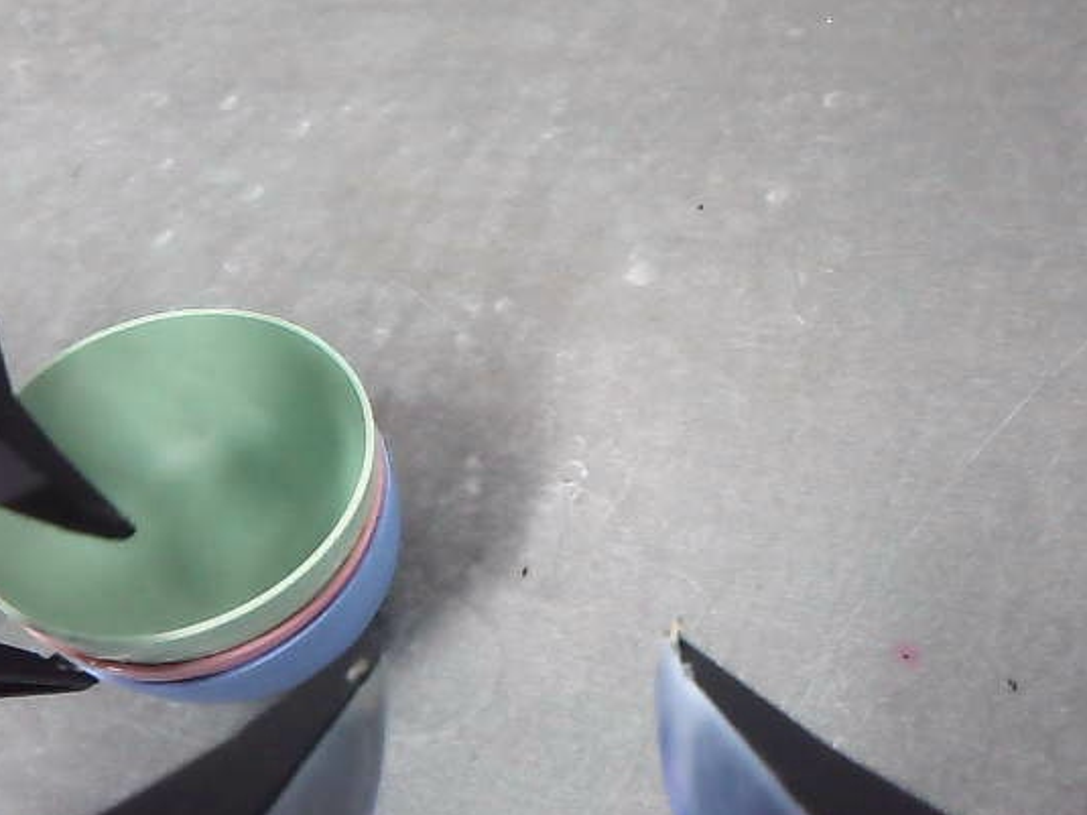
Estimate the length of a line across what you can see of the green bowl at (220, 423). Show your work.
True size ≈ 14.3 cm
Edges: (86, 652), (268, 318)
Apparent size = √((268 - 86)² + (652 - 318)²) = 380 px
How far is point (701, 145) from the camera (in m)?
0.53
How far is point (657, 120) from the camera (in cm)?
55.5
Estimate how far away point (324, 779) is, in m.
0.10
